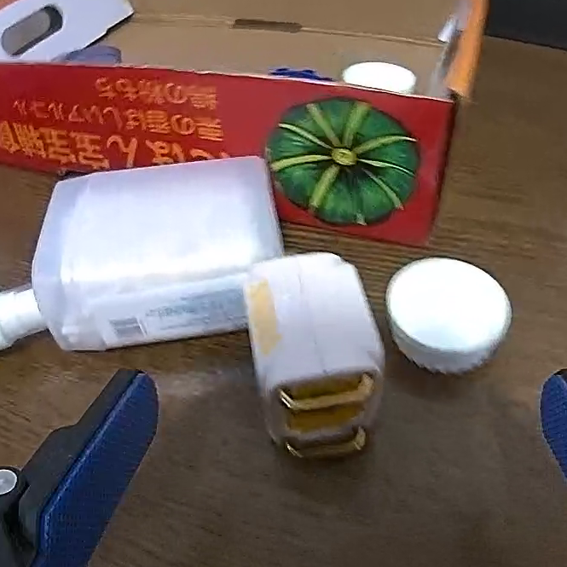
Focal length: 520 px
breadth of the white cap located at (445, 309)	4 cm
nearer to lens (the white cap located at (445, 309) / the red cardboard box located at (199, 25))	the white cap
